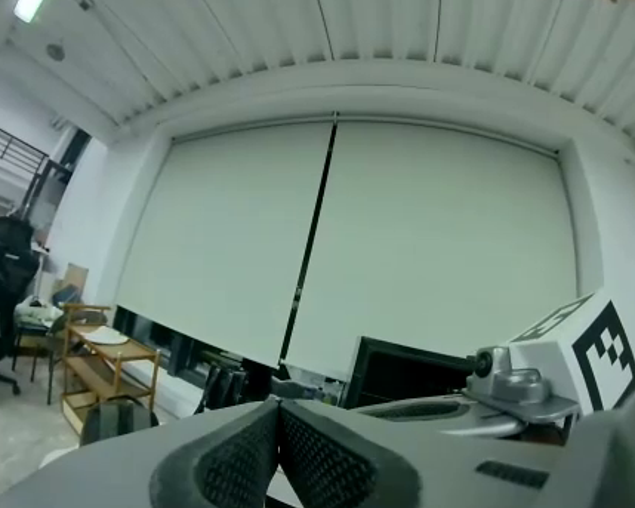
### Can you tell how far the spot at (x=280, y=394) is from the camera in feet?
4.9 feet.

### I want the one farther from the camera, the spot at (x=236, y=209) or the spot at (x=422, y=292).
The spot at (x=236, y=209).

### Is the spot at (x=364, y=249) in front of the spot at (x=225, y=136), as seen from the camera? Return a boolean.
True

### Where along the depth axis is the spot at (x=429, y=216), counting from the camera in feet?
4.2 feet.

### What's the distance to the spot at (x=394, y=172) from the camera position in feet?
4.7 feet.

